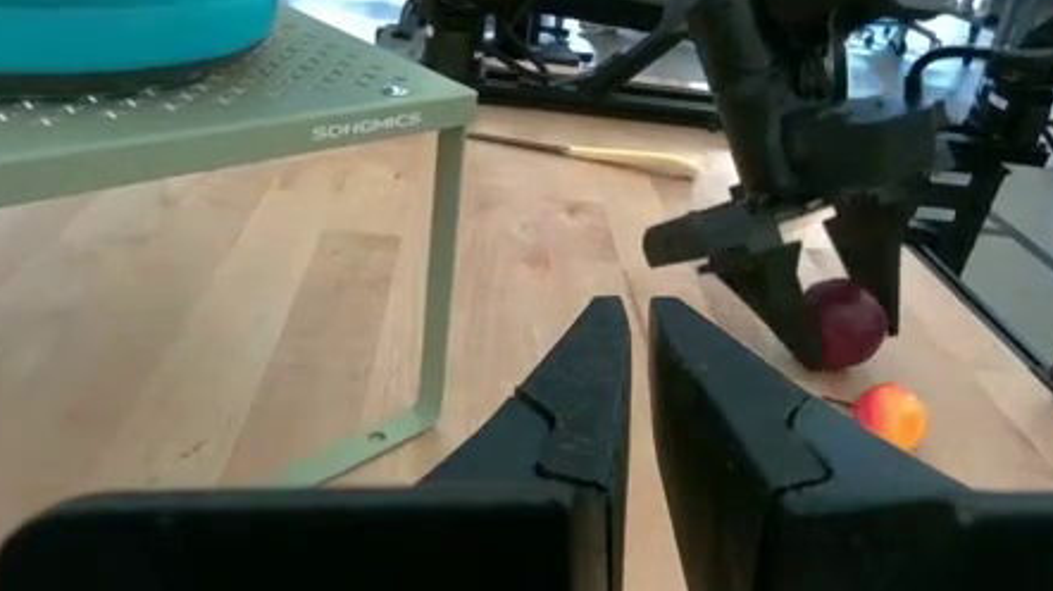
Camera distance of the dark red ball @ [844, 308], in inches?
15.8 inches.
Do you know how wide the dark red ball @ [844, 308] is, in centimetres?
3.5 centimetres.
